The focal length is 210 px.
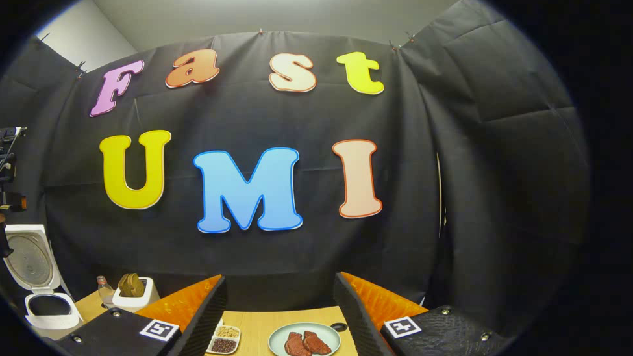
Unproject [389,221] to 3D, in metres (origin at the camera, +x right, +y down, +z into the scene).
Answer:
(0.288, 0.183, 0.761)

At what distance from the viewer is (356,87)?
826 mm

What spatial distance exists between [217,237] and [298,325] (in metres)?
0.441

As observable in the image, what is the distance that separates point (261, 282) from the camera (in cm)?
62.1

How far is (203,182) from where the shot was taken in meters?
0.618

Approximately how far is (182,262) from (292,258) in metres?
0.399

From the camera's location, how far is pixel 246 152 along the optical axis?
2.191 feet

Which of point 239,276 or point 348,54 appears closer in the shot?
point 239,276

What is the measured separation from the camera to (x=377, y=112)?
0.822 meters

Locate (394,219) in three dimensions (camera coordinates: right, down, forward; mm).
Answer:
(311, 178, 765)

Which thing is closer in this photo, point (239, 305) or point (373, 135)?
point (239, 305)

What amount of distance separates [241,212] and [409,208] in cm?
64.8

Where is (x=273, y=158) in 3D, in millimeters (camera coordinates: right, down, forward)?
(-145, -74, 686)

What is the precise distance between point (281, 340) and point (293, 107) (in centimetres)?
90.7

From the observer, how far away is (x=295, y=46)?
0.791 m

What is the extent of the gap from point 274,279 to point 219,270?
0.197 m

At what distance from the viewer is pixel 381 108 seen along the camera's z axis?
832mm

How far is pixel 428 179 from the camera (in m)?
0.823

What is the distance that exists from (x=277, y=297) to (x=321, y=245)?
10.66 inches

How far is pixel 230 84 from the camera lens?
686 millimetres

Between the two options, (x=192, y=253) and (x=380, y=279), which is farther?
(x=380, y=279)
